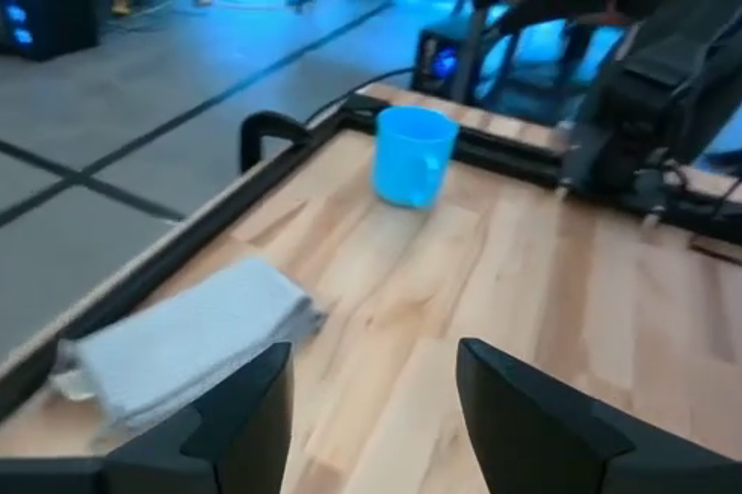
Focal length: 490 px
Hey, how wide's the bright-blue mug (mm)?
79 mm, roughly.
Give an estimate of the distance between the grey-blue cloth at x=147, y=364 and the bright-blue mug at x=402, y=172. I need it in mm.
roughly 330 mm
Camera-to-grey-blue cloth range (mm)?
Looks like 352 mm.
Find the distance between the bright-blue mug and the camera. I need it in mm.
Roughly 534 mm from the viewpoint.
